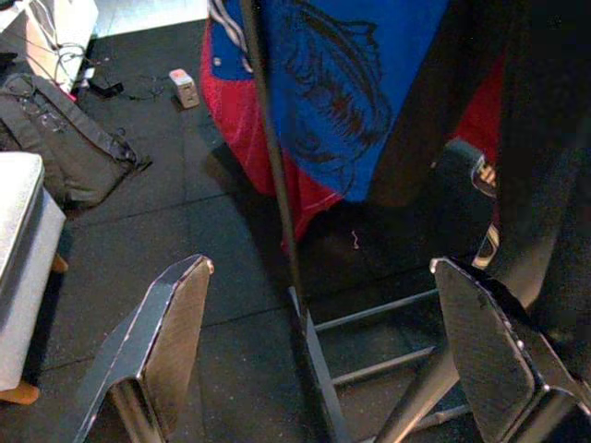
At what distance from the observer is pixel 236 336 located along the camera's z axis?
0.879m

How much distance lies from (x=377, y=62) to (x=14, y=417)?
3.245 feet

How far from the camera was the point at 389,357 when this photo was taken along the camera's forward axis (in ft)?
2.695

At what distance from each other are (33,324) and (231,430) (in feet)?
1.519

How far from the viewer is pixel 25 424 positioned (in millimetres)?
780

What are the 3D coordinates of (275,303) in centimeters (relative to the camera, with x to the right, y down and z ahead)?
(-5.1, 21.0, 93.4)

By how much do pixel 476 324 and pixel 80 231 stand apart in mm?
1264

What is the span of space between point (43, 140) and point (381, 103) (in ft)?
3.691

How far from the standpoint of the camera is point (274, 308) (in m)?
0.921

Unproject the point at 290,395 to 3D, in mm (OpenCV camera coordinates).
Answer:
(-12, 372, 785)

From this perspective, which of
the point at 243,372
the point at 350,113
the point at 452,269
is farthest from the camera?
the point at 243,372

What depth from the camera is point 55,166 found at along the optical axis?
111.9cm

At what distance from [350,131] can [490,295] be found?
28.1 cm

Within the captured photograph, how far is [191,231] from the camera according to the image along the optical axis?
1.111 metres

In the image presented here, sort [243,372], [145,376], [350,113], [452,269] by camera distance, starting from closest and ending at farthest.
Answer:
[145,376], [452,269], [350,113], [243,372]

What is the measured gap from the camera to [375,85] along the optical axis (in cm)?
30.1

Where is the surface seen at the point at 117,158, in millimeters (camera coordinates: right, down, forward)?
(-604, -206, 1265)

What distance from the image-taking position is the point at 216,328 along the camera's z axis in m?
0.896

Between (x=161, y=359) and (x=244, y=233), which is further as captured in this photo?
(x=244, y=233)

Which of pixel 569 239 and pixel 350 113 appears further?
pixel 350 113

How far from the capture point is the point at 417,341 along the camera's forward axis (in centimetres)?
84.0

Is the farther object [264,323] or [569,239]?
[264,323]
